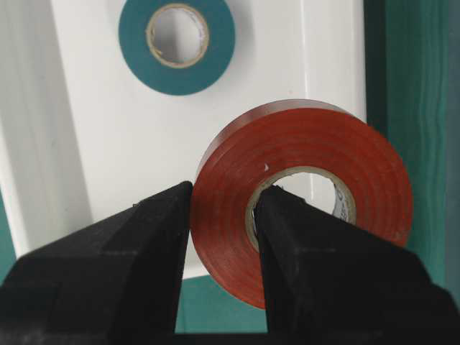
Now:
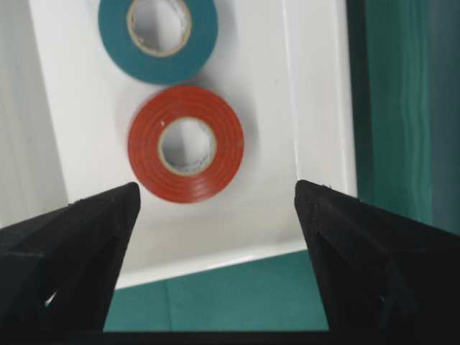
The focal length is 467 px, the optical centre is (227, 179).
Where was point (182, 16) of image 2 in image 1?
[200, 28]
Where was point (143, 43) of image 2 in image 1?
[161, 55]
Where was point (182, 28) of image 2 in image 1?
[200, 40]
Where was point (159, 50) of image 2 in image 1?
[177, 62]
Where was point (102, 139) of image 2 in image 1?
[122, 145]
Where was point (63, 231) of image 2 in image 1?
on the gripper
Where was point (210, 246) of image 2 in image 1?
hidden
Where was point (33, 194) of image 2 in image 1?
[57, 198]
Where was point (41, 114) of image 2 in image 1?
[64, 123]
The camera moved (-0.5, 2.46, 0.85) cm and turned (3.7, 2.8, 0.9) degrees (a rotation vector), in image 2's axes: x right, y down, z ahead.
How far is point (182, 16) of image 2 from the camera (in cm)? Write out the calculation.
In image 1: (200, 28)
Lens distortion: small
Corrected for the turn = (200, 28) rotated by (-3.7, -2.8, -0.9) degrees = (176, 61)
Shift in y = 61 - 16 = 45 px
Pixels from centre = 61 - 179 = -118 px
Depth = (focal length · move down - pixels from centre · move ahead) / shift = (467 · 2.46 - (-118) · 0.85) / 45 = (1148.82 - (-100.3)) / 45 = 1249.12 / 45 = 27.8 cm
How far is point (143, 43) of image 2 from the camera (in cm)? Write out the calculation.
In image 1: (161, 55)
Lens distortion: small
Corrected for the turn = (161, 55) rotated by (-3.7, -2.8, -0.9) degrees = (137, 87)
Shift in y = 87 - 43 = 44 px
Pixels from centre = 87 - 179 = -92 px
Depth = (focal length · move down - pixels from centre · move ahead) / shift = (467 · 2.46 - (-92) · 0.85) / 44 = (1148.82 - (-78.2)) / 44 = 1227.02 / 44 = 27.9 cm
